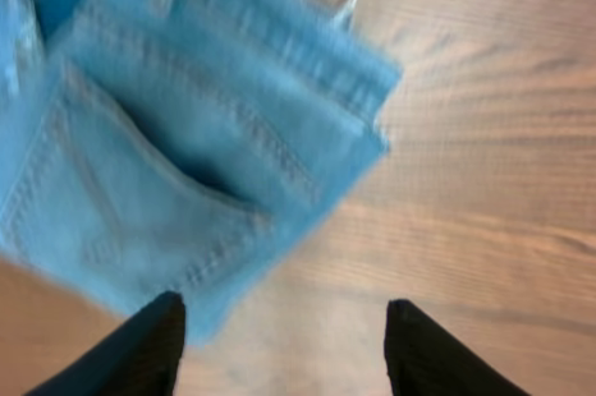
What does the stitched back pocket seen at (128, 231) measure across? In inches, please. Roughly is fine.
Close to 5 inches.
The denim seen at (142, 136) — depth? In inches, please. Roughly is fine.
The denim seen at (142, 136) sits about 9 inches away.
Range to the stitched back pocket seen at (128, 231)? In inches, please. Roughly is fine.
I'd estimate 10 inches.
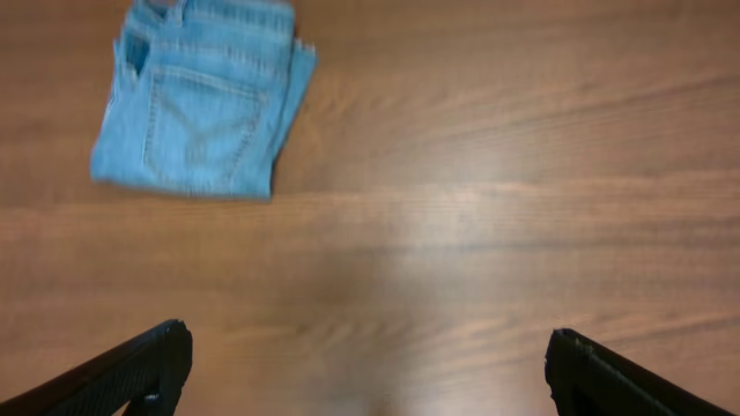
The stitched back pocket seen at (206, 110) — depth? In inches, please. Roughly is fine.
The stitched back pocket seen at (206, 110) sits about 17 inches away.
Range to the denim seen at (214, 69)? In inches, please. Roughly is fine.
I'd estimate 17 inches.
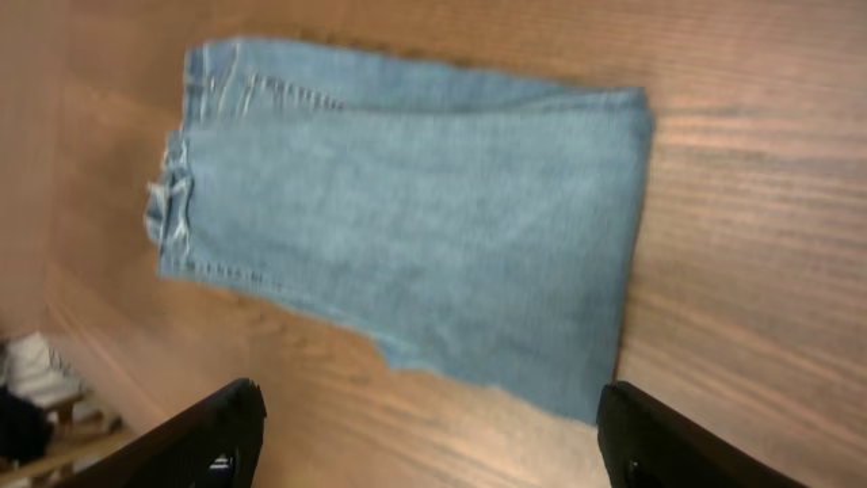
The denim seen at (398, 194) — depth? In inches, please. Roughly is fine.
The denim seen at (398, 194) sits about 15 inches away.
